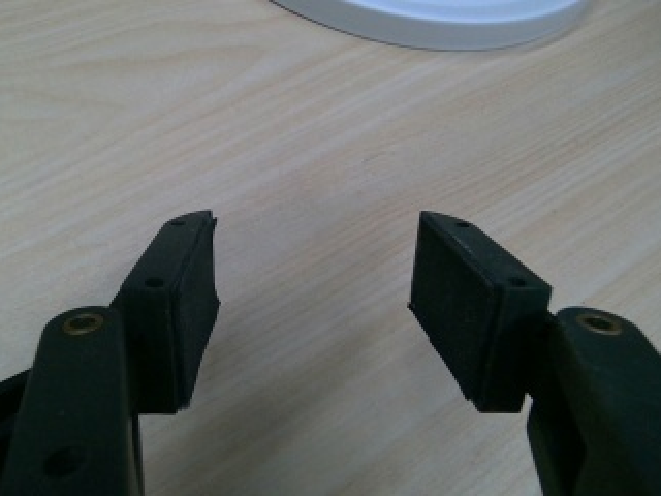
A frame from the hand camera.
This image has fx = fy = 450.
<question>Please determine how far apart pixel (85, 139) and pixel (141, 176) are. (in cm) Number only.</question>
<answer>2.2</answer>
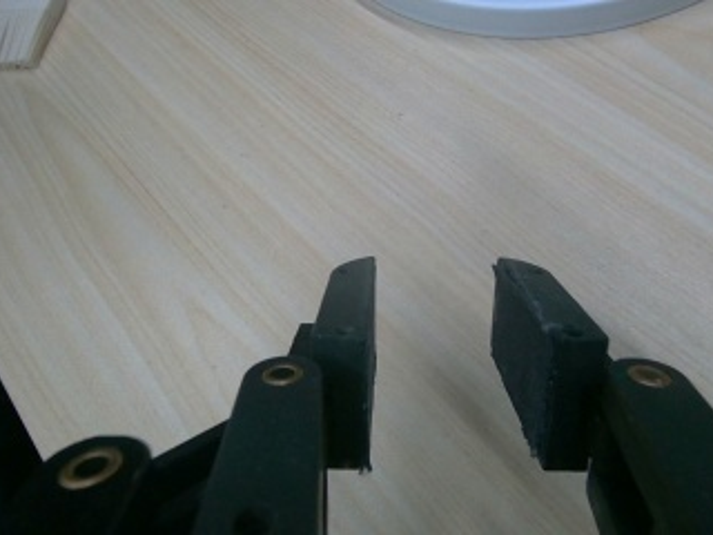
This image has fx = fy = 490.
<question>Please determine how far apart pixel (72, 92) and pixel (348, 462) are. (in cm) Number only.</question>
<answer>21.9</answer>
